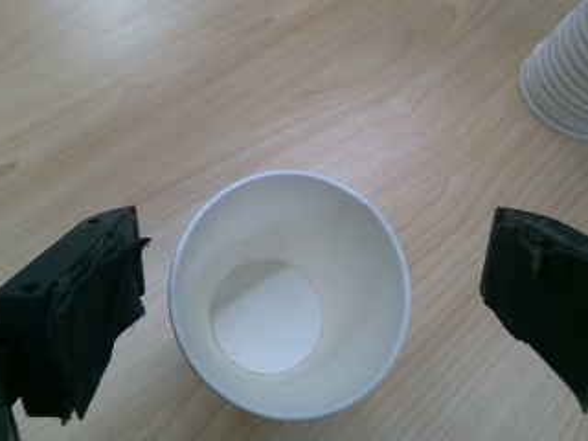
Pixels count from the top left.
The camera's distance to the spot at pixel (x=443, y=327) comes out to 8 in.
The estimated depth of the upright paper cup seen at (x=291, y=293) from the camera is 8 in.
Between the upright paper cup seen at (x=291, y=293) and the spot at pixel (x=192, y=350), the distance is 4 in.
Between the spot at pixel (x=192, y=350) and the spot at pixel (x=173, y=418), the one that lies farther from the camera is the spot at pixel (x=173, y=418).
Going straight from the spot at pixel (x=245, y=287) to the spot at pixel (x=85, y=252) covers 5 in.
